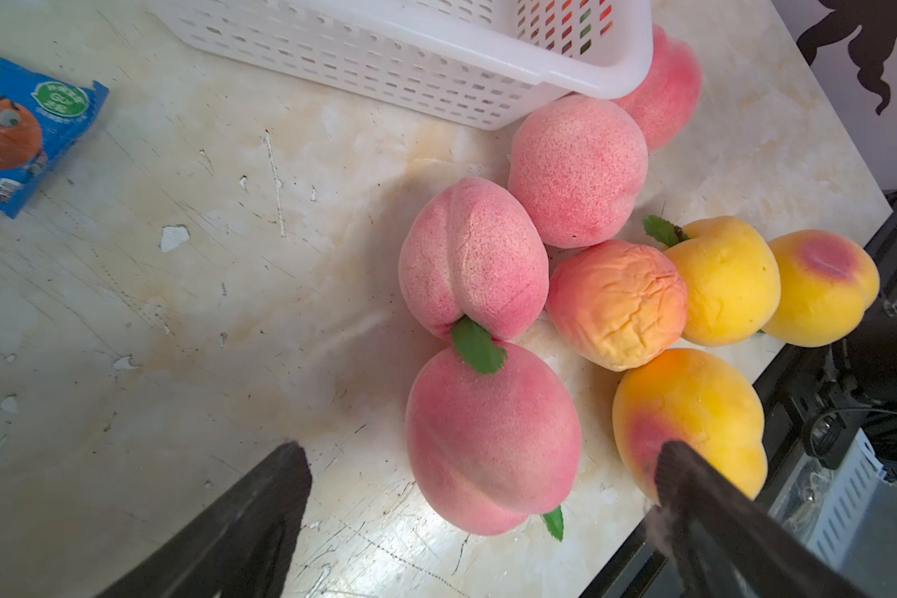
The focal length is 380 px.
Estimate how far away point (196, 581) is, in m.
0.06
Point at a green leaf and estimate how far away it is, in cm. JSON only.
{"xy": [472, 342], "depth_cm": 15.6}
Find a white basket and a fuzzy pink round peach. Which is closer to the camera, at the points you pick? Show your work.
White basket: at (460, 24), depth ≈ 14.1 cm
Fuzzy pink round peach: at (580, 162), depth ≈ 18.9 cm
Depths: 14.1 < 18.9
Closer: white basket
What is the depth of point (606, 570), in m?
0.22
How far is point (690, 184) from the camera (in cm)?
33.2
